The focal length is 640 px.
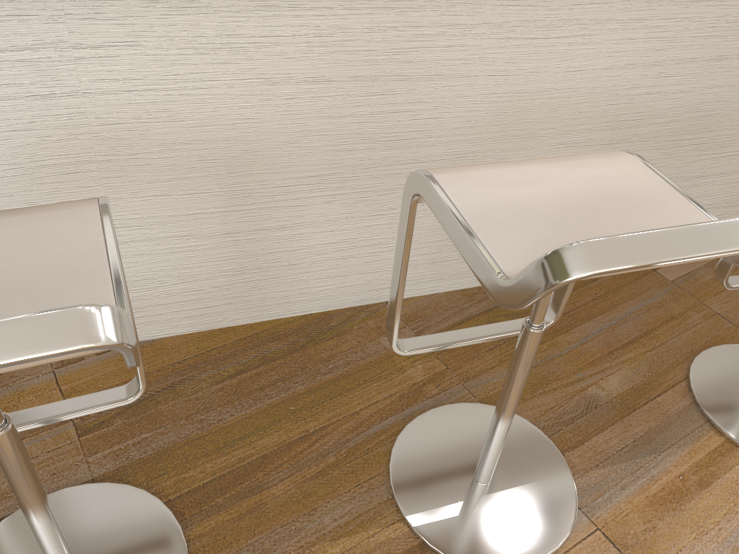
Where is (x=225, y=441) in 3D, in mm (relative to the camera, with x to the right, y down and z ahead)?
(-328, 376, 1459)

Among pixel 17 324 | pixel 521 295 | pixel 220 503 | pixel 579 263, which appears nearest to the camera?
pixel 17 324

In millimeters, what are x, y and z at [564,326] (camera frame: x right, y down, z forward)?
(564, 143, 1849)

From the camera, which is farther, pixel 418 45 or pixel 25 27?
pixel 418 45

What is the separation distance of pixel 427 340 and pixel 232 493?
53 cm

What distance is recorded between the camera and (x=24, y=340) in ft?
1.74

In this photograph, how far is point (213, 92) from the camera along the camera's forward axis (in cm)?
131

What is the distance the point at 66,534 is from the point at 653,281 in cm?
177

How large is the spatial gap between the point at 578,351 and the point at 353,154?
0.83m

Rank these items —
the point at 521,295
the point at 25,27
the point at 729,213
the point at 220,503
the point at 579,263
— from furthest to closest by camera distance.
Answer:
the point at 729,213, the point at 220,503, the point at 25,27, the point at 521,295, the point at 579,263

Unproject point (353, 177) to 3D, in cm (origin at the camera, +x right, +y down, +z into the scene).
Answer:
(-4, -24, 156)

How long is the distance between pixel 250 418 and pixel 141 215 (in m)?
0.53

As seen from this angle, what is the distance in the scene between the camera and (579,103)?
64.1 inches

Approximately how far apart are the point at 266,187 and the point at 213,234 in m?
0.18

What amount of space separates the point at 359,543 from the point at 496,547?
11.0 inches

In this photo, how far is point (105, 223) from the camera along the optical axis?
2.73ft

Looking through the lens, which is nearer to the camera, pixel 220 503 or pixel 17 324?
pixel 17 324

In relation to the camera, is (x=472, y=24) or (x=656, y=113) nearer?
(x=472, y=24)

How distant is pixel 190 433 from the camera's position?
1.47 metres

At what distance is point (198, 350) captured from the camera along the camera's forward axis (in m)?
1.66

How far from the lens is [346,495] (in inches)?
54.3

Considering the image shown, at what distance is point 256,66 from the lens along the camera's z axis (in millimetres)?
1308

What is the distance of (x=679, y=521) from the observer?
4.58 ft
